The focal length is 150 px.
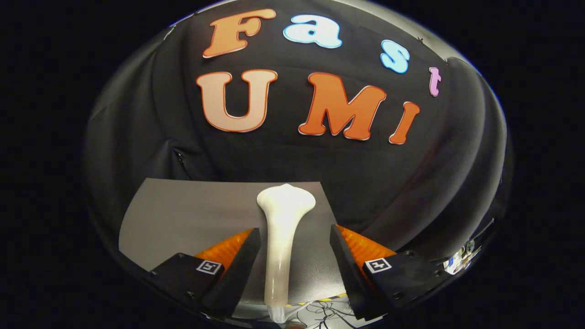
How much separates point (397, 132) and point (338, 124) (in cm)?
38.9

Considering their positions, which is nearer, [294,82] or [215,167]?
[294,82]

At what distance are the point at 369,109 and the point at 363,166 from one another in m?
0.39

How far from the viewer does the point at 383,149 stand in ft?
2.52

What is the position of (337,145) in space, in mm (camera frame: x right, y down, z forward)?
(219, -126, 764)

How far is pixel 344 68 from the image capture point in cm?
50.0

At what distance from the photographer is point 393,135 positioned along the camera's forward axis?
2.339 ft

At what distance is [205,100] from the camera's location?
21.64 inches

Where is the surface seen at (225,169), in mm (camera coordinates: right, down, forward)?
(-450, 24, 856)

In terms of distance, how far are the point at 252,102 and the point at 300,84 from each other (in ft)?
0.78

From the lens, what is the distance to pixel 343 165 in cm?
83.2

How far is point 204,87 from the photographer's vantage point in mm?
495

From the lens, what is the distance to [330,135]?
2.393ft

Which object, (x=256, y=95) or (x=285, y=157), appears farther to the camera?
(x=285, y=157)

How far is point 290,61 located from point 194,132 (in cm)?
66.1

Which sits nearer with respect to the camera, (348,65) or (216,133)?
(348,65)

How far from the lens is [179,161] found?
0.72 m

